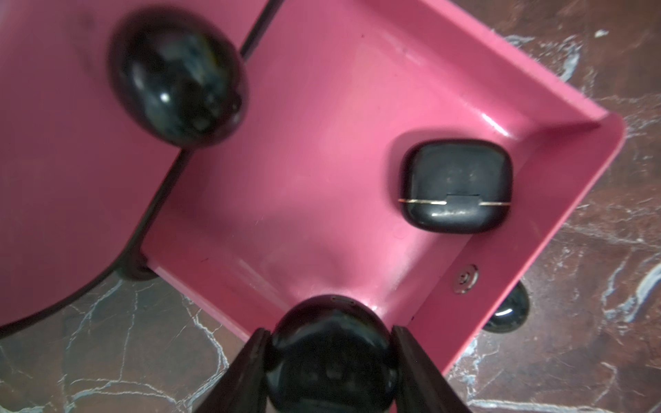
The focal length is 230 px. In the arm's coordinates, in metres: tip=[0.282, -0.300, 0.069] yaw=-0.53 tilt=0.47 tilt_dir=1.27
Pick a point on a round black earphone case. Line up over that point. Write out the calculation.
Round black earphone case: at (331, 357)
Where the gripper would land: (330, 336)
Error right in the image ≈ 0.003 m
Error up in the image ≈ 0.007 m, after correcting for the viewing angle (in raw pixels, the point is below the landing spot)
Image right, in the arm's axes = (cos(yaw), sin(yaw)) = (cos(-0.53), sin(-0.53)) = (0.863, -0.506)
Image up, in the arm's axes = (-sin(yaw), cos(yaw)) = (0.506, 0.863)
Move = error right × image right + error up × image up = 0.003 × (0.863, -0.506) + 0.007 × (0.506, 0.863) = (0.006, 0.005) m
Target = tip + move = (0.282, -0.300) + (0.006, 0.005) = (0.288, -0.295) m
Distance to move = √(0.006² + 0.005²) = 0.008 m
Lined up before moving (within 0.02 m)? 0.008 < 0.02, so yes
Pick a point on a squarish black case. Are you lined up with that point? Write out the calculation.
Squarish black case: at (456, 186)
Where the gripper would land: (330, 336)
Error right in the image ≈ 0.057 m
Error up in the image ≈ 0.059 m
Image right, in the arm's axes = (cos(yaw), sin(yaw)) = (cos(-0.53), sin(-0.53)) = (0.863, -0.506)
Image up, in the arm's axes = (-sin(yaw), cos(yaw)) = (0.506, 0.863)
Move = error right × image right + error up × image up = 0.057 × (0.863, -0.506) + 0.059 × (0.506, 0.863) = (0.079, 0.022) m
Target = tip + move = (0.282, -0.300) + (0.079, 0.022) = (0.361, -0.278) m
Distance to move = √(0.079² + 0.022²) = 0.082 m
Lined up (within 0.02 m)? 0.082 ≥ 0.02, so no
